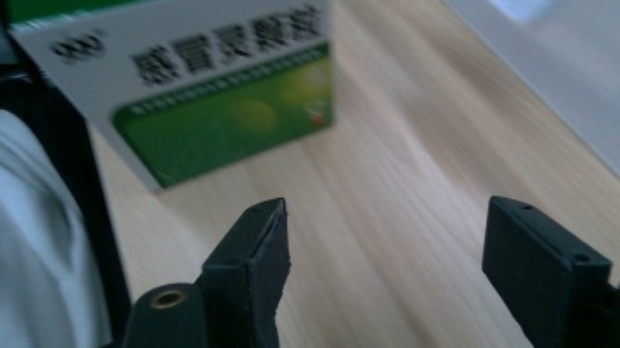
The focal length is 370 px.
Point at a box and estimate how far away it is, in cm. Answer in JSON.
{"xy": [193, 73], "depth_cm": 12.5}
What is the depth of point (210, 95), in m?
0.135
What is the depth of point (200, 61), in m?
0.123
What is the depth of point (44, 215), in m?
0.187
